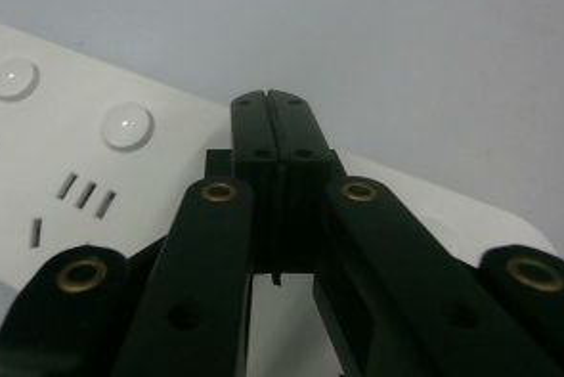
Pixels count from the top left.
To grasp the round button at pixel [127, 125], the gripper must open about 15 mm.
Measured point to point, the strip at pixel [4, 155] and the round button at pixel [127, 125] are 37 mm apart.
